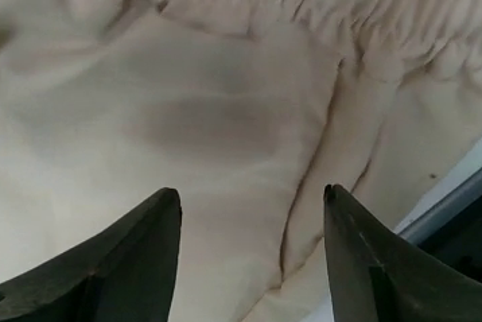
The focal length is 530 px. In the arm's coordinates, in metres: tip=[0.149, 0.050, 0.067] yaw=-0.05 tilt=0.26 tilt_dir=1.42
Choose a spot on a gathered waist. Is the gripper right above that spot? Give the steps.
Gathered waist: pixel (282, 3)
Spot straight below the gripper: (251, 85)
Offset right in the picture ≈ 0.011 m
Offset up in the picture ≈ 0.032 m
Picture right, in the arm's axes = (cos(yaw), sin(yaw)) = (cos(-0.05), sin(-0.05)) = (0.999, -0.050)
Picture up, in the arm's axes = (-sin(yaw), cos(yaw)) = (0.050, 0.999)
Move = offset right * picture right + offset up * picture up = 0.011 * (0.999, -0.050) + 0.032 * (0.050, 0.999) = (0.013, 0.031) m
Target = tip + move = (0.149, 0.050) + (0.013, 0.031) = (0.162, 0.081) m
Length of the move = sqrt(0.013^2 + 0.031^2) = 0.034 m
Lined up (within 0.02 m)? 0.034 >= 0.02, so no
